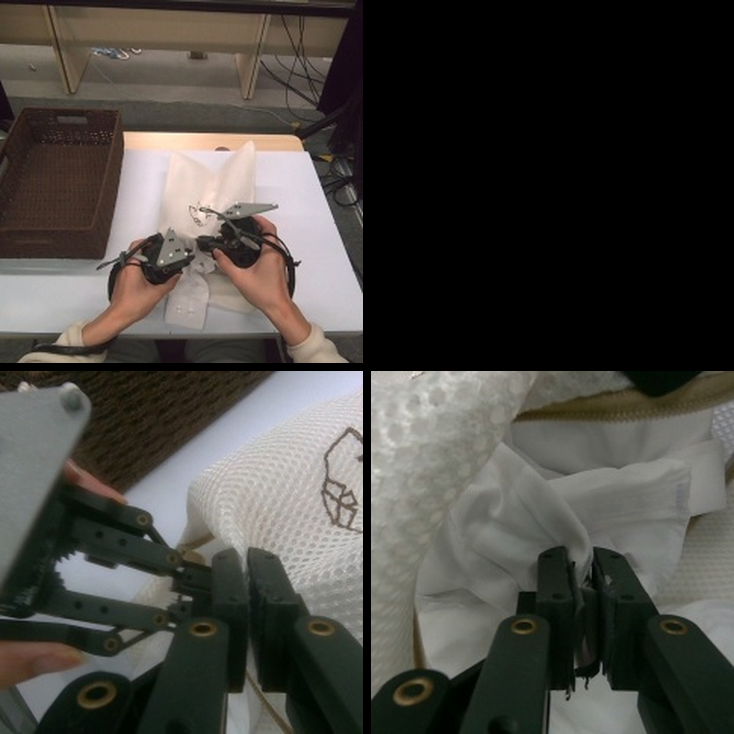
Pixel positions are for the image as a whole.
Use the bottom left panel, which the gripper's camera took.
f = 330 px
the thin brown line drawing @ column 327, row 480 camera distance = 168 millimeters
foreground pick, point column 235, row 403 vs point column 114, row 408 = Point column 114, row 408
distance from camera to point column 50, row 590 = 114 millimeters
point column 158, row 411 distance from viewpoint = 302 millimeters
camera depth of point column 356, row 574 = 128 millimeters
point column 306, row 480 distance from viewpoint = 164 millimeters
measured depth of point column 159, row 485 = 326 millimeters
